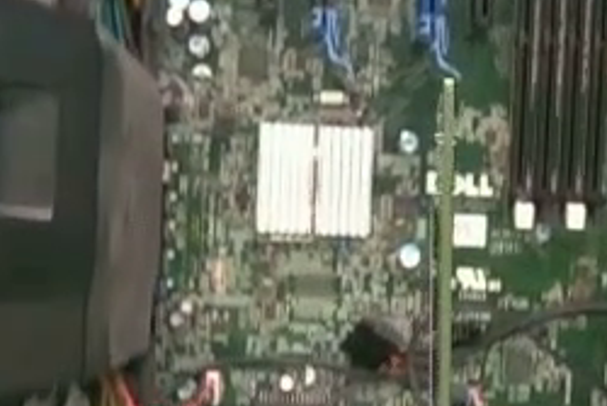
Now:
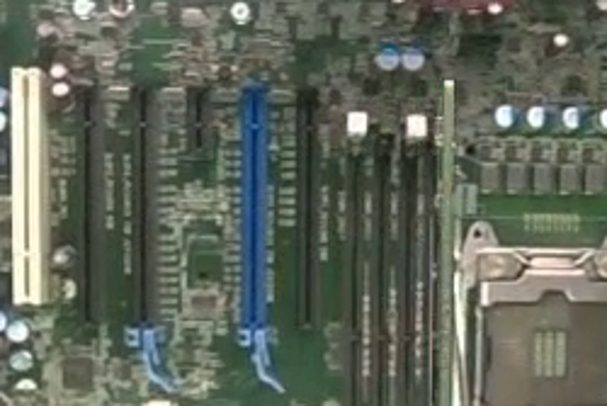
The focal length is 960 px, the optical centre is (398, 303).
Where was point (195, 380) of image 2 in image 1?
[367, 76]
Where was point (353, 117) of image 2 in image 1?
out of view
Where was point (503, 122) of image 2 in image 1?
out of view
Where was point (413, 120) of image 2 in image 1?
out of view
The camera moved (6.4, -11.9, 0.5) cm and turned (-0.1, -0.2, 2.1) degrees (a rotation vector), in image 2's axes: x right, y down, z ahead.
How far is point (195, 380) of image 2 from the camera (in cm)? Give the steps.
In image 1: (367, 76)
Lens distortion: small
With the camera's turn undone = (367, 76) rotated by (0.1, 0.2, -2.1) degrees = (362, 75)
Shift in y = 75 - 380 = -305 px
Pixels from centre = 75 - 303 = -228 px
Depth = (focal length * move down - pixels from centre * move ahead) / shift = (960 * (-11.9) - (-228) * 0.5) / (-305) = (-11424 - (-114)) / (-305) = -11310 / (-305) = 37.1 cm
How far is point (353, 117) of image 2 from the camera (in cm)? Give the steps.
In image 1: out of view, so can't triangulate
Estimated depth: about 35.1 cm
